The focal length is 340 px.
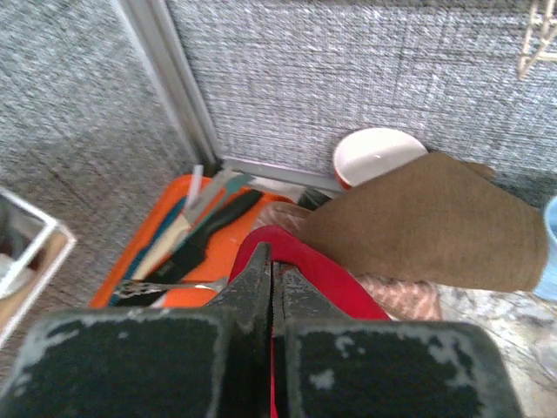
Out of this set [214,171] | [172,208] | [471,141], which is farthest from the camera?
[214,171]

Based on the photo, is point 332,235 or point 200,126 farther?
point 200,126

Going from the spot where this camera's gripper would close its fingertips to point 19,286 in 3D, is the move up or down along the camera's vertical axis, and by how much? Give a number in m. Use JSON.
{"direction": "down", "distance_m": 0.035}

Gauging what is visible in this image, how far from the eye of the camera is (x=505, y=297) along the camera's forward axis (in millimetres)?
386

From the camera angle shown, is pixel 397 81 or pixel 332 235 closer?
pixel 332 235

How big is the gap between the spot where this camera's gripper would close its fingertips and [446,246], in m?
0.256

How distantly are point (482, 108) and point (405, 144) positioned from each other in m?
0.094

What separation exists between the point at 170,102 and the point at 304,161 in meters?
0.217

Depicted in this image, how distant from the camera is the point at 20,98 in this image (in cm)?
31.2

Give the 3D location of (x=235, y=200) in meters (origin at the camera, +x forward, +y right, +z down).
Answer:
(0.492, -0.062, -0.014)

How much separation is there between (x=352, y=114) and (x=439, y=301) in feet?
0.846

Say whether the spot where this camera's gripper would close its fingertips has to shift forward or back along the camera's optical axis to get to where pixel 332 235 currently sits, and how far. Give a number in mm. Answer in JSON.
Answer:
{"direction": "forward", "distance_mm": 209}

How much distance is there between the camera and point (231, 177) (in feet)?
1.729

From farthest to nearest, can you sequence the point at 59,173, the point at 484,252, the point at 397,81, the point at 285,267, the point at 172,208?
the point at 172,208 → the point at 397,81 → the point at 59,173 → the point at 484,252 → the point at 285,267

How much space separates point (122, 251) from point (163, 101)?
21.7 cm

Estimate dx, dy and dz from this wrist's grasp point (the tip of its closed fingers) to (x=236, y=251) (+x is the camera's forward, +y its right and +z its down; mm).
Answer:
(314, -51, 38)

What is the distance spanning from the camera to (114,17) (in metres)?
0.377

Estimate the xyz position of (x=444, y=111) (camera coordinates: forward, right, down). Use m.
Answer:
(0.409, 0.201, -0.120)

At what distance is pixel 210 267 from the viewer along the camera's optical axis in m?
0.456

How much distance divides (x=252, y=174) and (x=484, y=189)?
33.1 centimetres

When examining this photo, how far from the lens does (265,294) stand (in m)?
0.090

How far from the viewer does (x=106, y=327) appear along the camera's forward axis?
0.033 meters

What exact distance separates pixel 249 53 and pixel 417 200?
27.4 centimetres

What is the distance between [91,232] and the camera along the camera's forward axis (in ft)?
1.384

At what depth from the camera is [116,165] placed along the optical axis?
0.432m

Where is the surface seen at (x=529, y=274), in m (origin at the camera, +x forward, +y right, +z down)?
(0.322, 0.240, 0.062)

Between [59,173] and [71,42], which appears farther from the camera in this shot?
[59,173]
